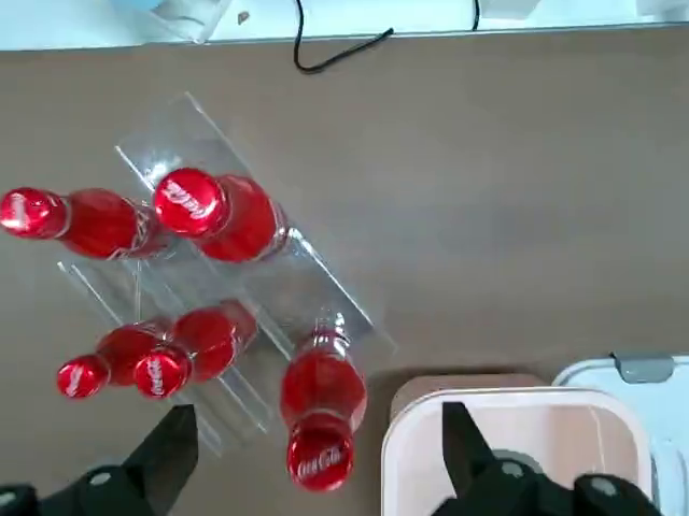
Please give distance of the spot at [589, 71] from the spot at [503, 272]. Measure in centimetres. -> 26.5 cm
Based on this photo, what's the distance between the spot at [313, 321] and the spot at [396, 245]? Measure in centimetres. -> 13.4 cm
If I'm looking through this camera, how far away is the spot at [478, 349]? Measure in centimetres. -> 50.4 cm
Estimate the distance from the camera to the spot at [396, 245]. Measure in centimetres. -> 49.9 cm
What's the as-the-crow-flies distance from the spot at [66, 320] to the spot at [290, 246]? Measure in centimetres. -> 28.0 cm
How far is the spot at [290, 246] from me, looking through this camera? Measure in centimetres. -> 49.5 cm
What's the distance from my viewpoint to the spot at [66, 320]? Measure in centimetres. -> 49.0 cm
